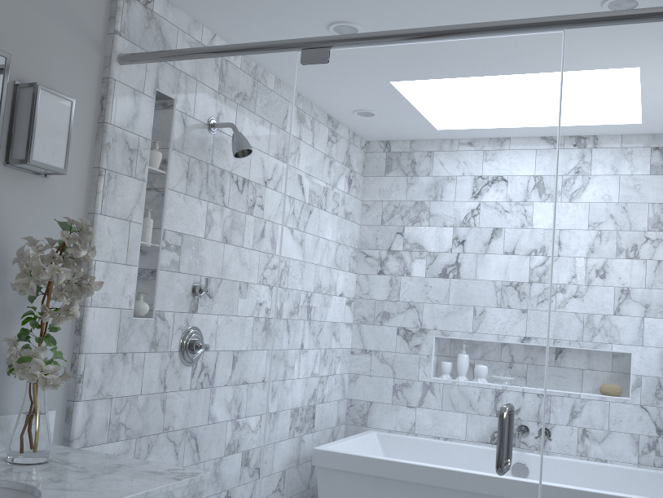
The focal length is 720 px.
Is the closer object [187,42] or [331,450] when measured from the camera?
[187,42]

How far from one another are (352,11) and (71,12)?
1026mm

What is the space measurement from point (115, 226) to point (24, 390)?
11.8 feet

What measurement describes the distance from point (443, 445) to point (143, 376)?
2359 mm

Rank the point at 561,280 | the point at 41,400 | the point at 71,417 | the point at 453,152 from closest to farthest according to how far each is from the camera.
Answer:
1. the point at 41,400
2. the point at 71,417
3. the point at 561,280
4. the point at 453,152

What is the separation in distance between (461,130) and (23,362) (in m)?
5.63

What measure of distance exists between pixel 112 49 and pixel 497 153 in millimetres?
4989

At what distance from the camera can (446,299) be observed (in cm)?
634

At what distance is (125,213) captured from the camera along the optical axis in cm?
585

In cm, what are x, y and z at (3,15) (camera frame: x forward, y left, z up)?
(221, 99, 70)

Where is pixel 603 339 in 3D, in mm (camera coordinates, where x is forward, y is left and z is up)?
(5858, -2230, -742)

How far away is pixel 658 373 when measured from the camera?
223 inches

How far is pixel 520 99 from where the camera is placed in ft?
23.0

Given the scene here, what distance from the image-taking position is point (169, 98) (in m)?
6.50

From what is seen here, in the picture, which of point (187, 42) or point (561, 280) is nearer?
point (187, 42)

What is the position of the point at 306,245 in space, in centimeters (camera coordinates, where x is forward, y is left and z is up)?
(638, 22, 3)

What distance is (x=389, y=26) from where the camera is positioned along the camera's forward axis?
2.92 meters

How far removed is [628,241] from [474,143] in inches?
69.3

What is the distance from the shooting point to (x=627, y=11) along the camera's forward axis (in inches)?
75.3

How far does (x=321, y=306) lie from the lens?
6246 mm

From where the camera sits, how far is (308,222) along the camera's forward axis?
6508 mm

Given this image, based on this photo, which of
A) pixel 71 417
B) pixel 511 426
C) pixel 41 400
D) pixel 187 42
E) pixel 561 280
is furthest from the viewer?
pixel 561 280

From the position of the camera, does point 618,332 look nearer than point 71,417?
No
